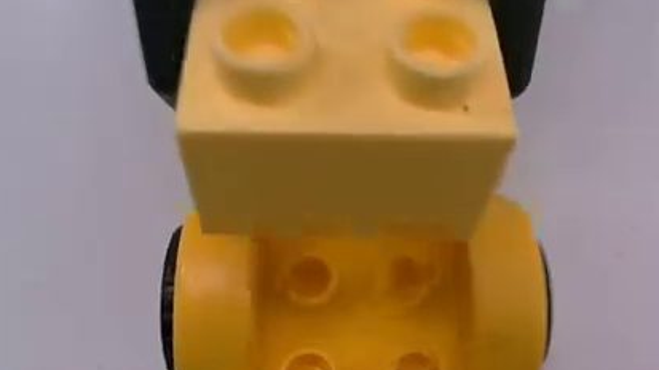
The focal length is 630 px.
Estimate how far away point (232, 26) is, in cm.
6.1
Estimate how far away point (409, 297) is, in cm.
9.4
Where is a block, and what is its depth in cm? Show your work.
Location: (347, 104)
Edge pixels: (184, 71), (503, 74)
Size in the image = √((503 − 184)² + (74 − 71)²) = 319 px
Real size ≈ 3.1 cm
Distance = focal length × real size ÷ size in the image = 630 × 3.1 ÷ 319 = 6.1 cm
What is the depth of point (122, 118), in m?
0.146
